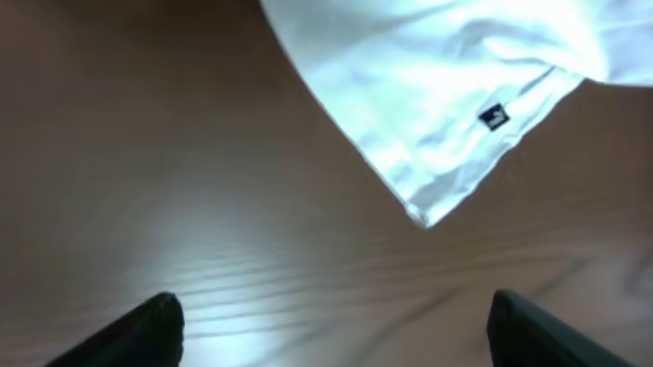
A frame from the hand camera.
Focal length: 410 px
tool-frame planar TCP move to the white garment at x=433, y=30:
Right: 6.1 cm and up: 4.1 cm.
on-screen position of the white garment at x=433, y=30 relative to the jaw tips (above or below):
Above.
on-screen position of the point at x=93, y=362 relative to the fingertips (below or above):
Below.
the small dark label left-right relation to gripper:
Right.
